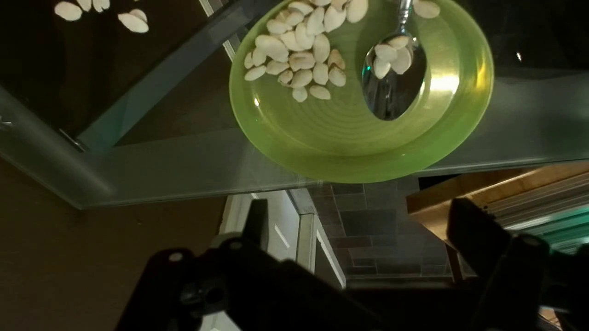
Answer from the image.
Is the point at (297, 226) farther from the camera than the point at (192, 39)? Yes
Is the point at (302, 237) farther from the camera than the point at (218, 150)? Yes
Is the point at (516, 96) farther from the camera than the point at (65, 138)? No
